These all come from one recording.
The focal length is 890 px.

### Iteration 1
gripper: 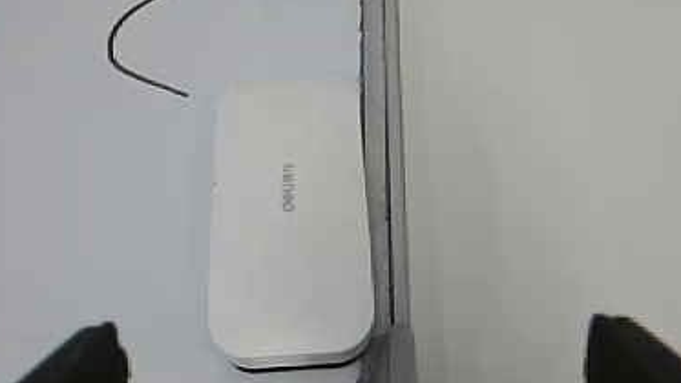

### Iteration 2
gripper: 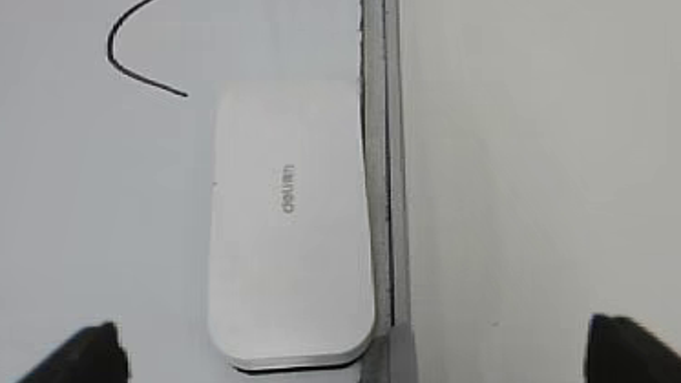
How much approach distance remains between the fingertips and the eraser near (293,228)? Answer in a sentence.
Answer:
In the pointing direction, the distance still to close between the jaws and the eraser near (293,228) is 228 millimetres.
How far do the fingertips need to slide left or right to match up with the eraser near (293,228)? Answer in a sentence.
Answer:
The left/right displacement of the eraser near (293,228) relative to the tool tip is 20 millimetres to the left.
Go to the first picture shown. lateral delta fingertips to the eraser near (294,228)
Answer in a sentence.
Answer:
Centering the tool tip on the eraser near (294,228) calls for a sideways translation of 20 millimetres to the left.
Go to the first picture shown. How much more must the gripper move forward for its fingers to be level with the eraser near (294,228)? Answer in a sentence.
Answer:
The fingertips would draw level with the eraser near (294,228) after a forward move of 235 millimetres.
